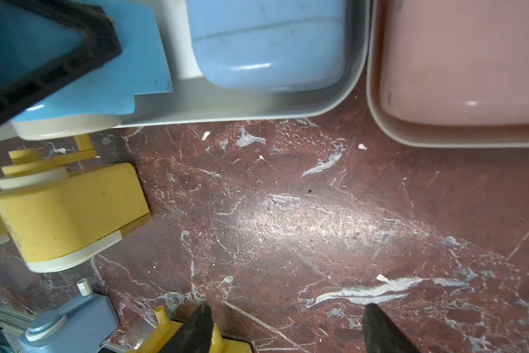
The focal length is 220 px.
[INFO] the yellow sharpener @ [66, 214] lateral offset: 16.7 centimetres to the left
[INFO] range to the light blue sharpener @ [62, 339] from gripper tips: 34.4 centimetres
[INFO] measured depth of the yellow sharpener @ [66, 214]: 16.3 centimetres
